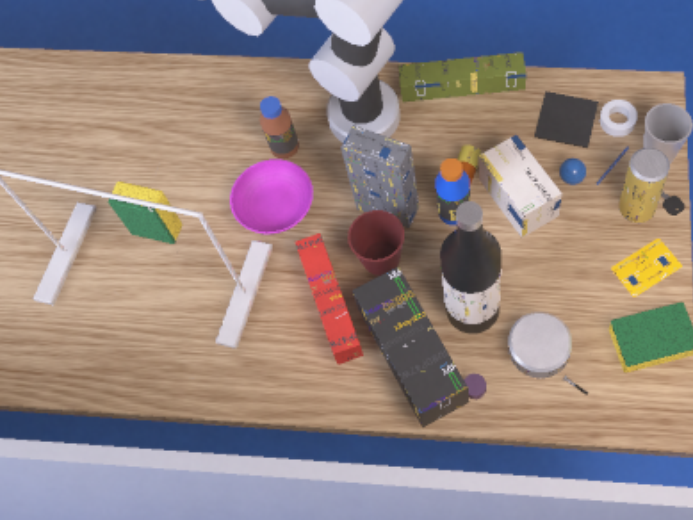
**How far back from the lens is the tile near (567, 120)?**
approximately 1.50 metres

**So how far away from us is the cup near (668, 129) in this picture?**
approximately 1.45 metres

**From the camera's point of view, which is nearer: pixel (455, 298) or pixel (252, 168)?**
pixel (455, 298)

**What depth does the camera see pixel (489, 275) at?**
approximately 1.22 metres

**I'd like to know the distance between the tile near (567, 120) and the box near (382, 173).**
approximately 0.34 metres

